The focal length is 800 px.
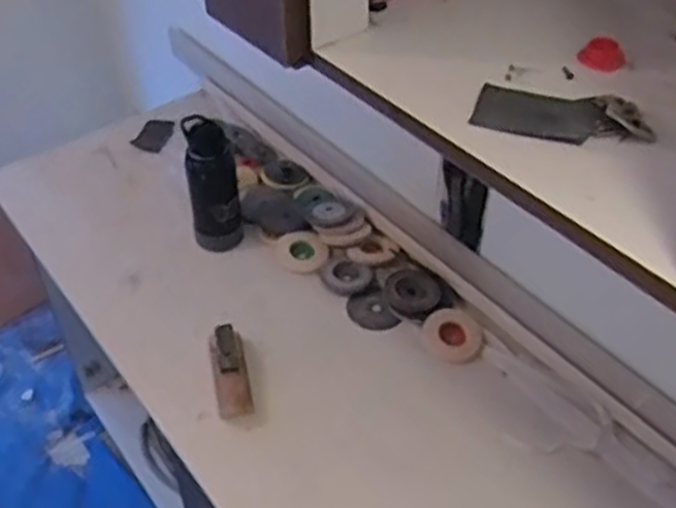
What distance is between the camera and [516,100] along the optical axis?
0.738 meters

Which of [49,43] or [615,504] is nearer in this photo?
[615,504]

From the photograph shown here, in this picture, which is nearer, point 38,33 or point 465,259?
point 465,259

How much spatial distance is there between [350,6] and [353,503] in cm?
68.7

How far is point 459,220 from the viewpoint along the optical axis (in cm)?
143.4

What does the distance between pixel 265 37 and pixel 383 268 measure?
68.2 centimetres

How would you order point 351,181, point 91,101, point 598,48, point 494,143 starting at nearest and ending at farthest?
1. point 494,143
2. point 598,48
3. point 351,181
4. point 91,101

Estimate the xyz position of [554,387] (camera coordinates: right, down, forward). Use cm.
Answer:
(33.8, 20.9, 127.1)

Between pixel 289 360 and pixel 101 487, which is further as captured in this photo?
pixel 101 487

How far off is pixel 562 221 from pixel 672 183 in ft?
0.343

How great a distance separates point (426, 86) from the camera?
74.9cm

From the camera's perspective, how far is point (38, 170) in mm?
1683

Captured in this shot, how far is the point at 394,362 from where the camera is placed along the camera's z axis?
4.317ft

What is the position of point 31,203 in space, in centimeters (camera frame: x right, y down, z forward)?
(-61.1, -10.0, 157.3)

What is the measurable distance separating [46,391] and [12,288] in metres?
0.430

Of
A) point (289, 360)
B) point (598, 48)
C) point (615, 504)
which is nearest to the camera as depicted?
point (598, 48)

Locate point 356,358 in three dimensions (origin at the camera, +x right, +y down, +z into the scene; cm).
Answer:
(3.0, 17.3, 133.0)

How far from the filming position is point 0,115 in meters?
2.403

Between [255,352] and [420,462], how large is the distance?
1.065 feet

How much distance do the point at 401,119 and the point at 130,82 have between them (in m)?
1.828

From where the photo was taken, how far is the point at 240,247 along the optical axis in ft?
4.994

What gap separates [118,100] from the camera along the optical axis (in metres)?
2.424

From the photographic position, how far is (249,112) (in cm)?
188.1
